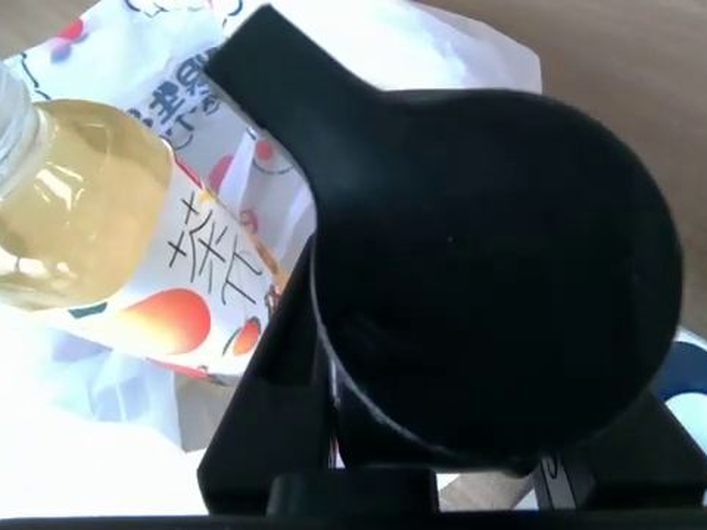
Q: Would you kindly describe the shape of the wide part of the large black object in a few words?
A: Round, like a disc
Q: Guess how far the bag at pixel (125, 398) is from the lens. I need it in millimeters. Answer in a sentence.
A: The bag at pixel (125, 398) sits 240 millimetres from the camera.
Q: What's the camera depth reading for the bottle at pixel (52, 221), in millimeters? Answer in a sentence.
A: The scene depth at the bottle at pixel (52, 221) is 125 millimetres.
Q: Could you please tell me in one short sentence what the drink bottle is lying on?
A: The bottle is lying on a white printed plastic bag.
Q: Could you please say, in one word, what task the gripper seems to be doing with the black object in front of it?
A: Holding
